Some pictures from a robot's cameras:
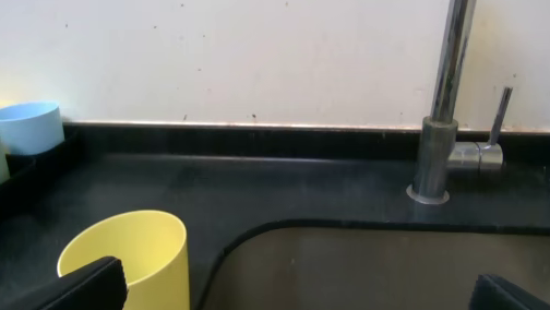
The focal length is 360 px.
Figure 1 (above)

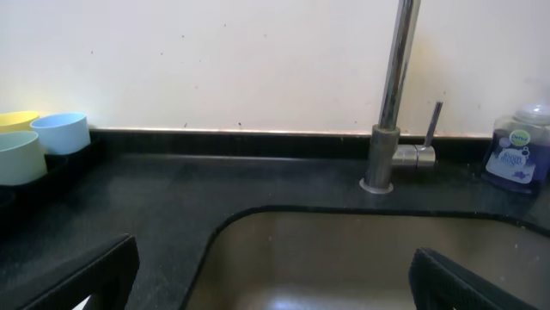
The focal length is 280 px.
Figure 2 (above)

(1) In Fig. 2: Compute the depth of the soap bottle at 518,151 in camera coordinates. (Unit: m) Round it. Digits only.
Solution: 0.45
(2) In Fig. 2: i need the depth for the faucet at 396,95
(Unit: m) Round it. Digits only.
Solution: 0.39
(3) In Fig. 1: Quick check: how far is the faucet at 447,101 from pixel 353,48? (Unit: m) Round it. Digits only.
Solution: 0.15
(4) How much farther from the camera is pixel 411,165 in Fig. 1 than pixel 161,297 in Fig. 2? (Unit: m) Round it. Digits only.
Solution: 0.25
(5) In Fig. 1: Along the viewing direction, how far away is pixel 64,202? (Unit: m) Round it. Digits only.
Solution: 0.46
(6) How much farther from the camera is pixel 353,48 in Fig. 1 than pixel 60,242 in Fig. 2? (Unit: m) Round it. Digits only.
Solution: 0.14
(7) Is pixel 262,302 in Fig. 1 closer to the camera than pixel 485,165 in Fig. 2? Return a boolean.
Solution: true
